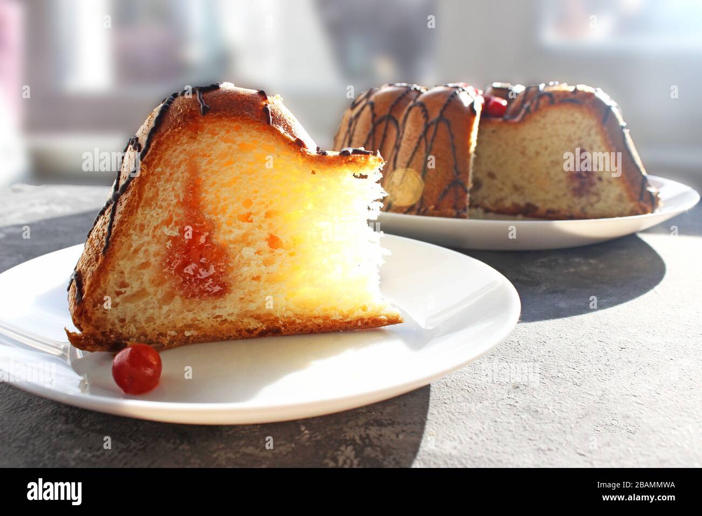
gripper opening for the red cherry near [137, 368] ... 1.4 cm
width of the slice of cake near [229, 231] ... 10.1 cm
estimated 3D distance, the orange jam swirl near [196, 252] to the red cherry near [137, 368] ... 5.6 cm
